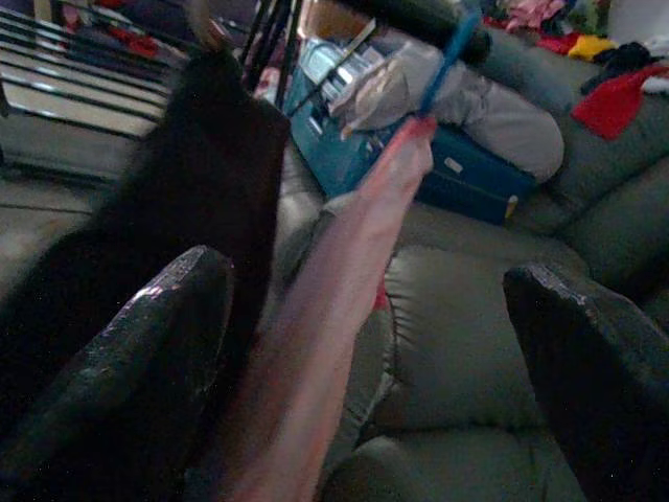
The camera sees the spot at (x=552, y=335) at a depth of 0.08 metres.
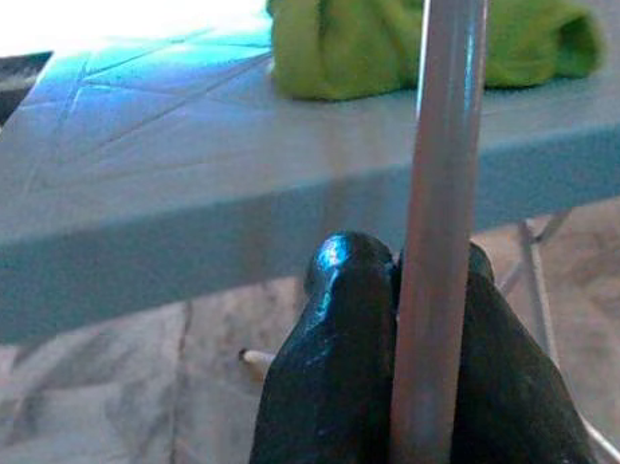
The camera sees the spot at (x=340, y=339) at a depth of 0.07 metres.
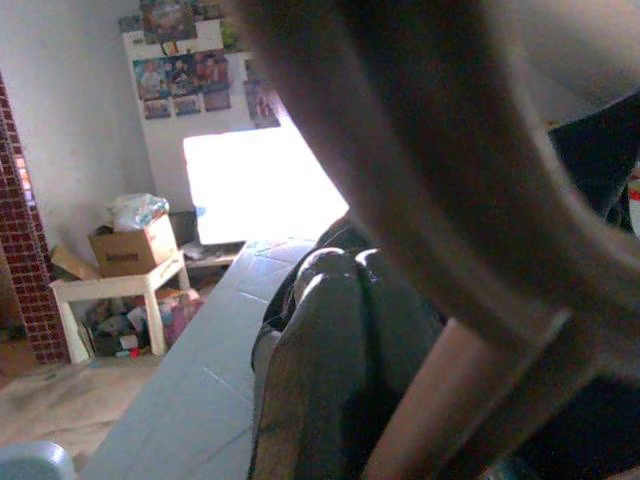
The camera sees the spot at (x=613, y=372) at a depth of 0.06 metres.
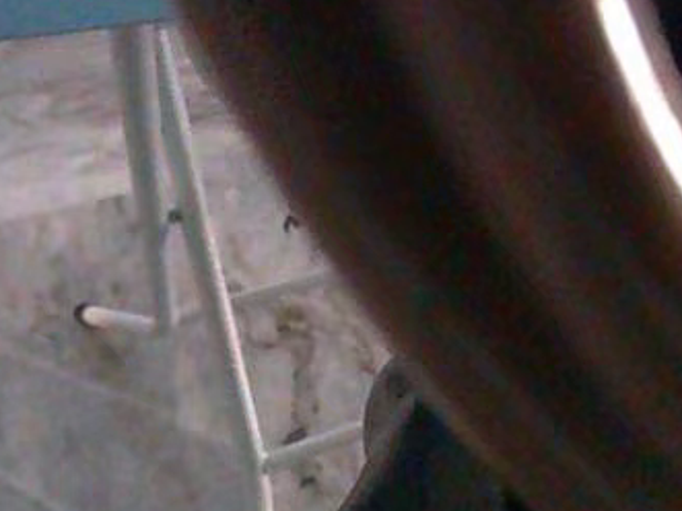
The camera sees the spot at (x=155, y=75) at a depth of 0.68 metres.
